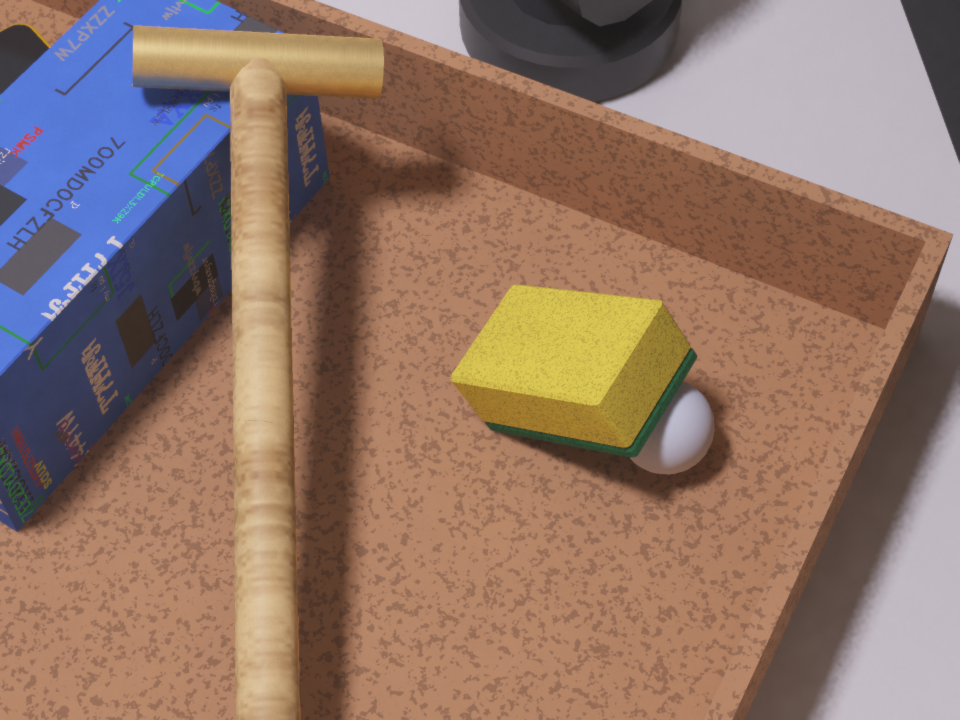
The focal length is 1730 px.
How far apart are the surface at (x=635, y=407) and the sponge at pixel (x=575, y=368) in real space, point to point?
The vector from the surface at (x=635, y=407) to the sponge at pixel (x=575, y=368) has a length of 3.0 centimeters.
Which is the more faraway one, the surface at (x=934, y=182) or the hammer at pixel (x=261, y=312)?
Comparing the surface at (x=934, y=182) with the hammer at pixel (x=261, y=312), the object at greater depth is the surface at (x=934, y=182).
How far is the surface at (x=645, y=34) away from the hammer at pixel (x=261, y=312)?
In the real scene, the surface at (x=645, y=34) and the hammer at pixel (x=261, y=312) are separated by 28.3 centimeters, point to point.
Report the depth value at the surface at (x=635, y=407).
The surface at (x=635, y=407) is at a depth of 72.7 centimeters.
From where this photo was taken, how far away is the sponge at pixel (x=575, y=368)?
From where the picture was taken, the sponge at pixel (x=575, y=368) is about 73.0 centimeters away.
